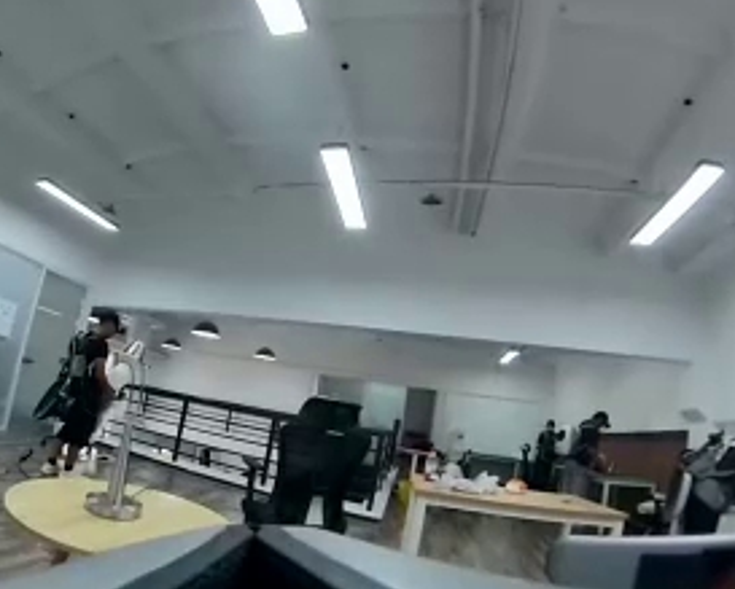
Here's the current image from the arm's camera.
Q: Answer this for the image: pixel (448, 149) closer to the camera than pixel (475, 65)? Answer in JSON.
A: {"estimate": false}
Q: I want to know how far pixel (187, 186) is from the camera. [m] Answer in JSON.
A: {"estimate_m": 4.97}
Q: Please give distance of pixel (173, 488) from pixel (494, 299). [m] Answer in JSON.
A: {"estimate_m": 4.12}
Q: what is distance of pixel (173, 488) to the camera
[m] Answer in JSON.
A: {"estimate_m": 3.67}
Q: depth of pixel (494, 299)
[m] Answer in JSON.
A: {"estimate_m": 4.77}
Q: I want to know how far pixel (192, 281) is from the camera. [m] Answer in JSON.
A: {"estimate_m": 5.18}
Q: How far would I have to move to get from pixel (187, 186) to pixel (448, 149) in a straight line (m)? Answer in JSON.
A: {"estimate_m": 3.30}
